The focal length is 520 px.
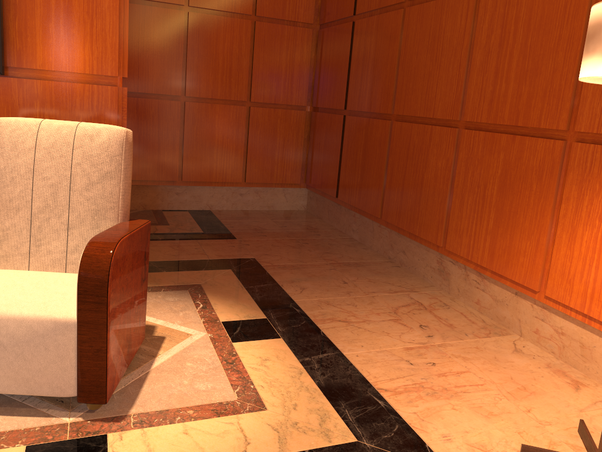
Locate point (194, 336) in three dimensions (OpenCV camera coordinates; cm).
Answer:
(-50, 62, 245)

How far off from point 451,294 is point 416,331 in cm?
68

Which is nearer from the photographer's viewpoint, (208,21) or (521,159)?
(521,159)

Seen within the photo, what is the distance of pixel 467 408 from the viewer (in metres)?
2.04

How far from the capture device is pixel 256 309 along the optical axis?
9.28ft

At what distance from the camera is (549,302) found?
2.56 meters

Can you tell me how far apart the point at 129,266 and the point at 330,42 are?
3.58 metres

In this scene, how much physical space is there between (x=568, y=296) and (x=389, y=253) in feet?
5.50

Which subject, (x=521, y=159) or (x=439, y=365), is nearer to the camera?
(x=439, y=365)

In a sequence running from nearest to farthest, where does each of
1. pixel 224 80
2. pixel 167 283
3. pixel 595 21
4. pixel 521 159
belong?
pixel 595 21
pixel 521 159
pixel 167 283
pixel 224 80

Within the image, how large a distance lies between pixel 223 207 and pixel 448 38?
2.82 meters

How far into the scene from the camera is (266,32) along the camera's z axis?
197 inches

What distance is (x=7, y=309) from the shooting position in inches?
68.9

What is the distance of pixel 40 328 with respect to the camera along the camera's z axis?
174 cm

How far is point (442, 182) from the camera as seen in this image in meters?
3.32

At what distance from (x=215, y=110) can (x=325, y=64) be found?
114 centimetres

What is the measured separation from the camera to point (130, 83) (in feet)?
15.3

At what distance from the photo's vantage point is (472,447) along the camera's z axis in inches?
70.9

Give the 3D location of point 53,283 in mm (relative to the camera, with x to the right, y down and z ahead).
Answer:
(-919, 290, 1936)

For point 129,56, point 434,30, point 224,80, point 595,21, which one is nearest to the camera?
point 595,21

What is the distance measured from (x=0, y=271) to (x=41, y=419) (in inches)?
24.7

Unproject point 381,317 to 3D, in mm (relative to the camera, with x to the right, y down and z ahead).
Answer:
(442, 618, 2866)

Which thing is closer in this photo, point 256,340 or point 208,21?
point 256,340
